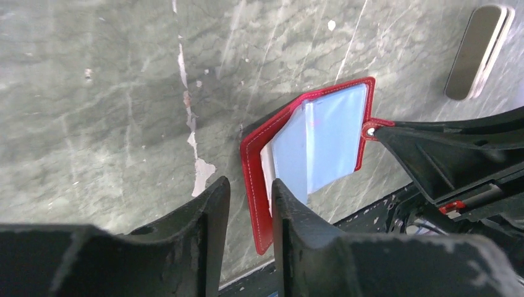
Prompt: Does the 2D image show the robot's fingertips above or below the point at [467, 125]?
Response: Below.

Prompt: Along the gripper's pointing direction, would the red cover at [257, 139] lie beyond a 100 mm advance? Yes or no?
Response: No.

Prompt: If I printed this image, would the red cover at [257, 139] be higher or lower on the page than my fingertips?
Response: Higher.

